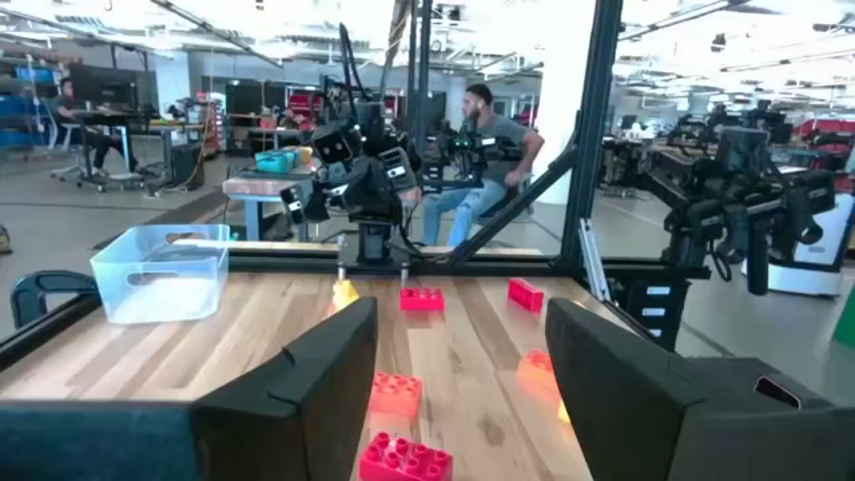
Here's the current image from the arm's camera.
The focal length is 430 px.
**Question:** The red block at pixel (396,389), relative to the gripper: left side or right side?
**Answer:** left

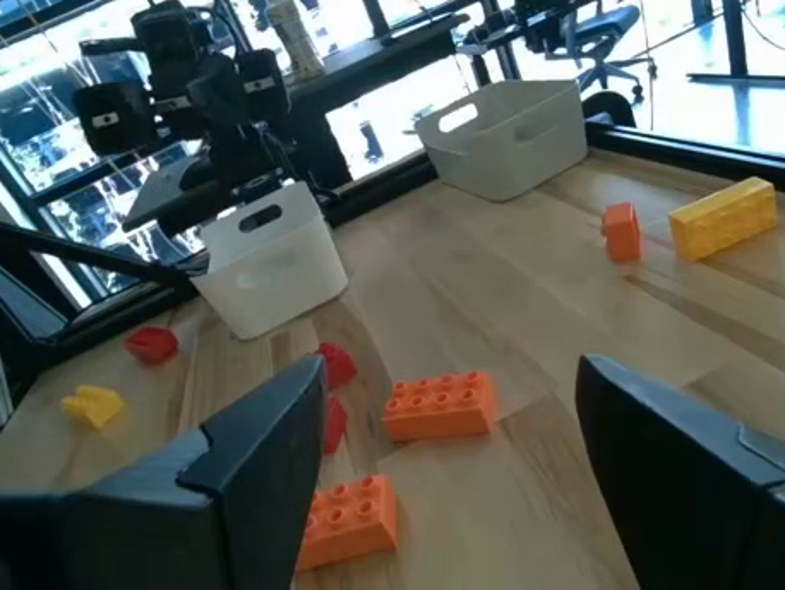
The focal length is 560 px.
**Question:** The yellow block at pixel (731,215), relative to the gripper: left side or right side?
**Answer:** right

